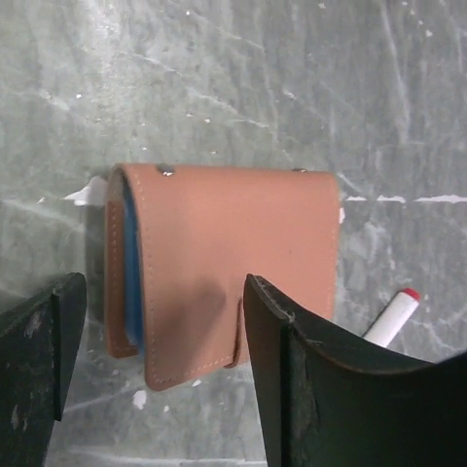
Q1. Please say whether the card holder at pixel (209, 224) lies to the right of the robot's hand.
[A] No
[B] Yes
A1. [B]

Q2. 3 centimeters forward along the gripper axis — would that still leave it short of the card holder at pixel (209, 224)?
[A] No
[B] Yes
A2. [A]

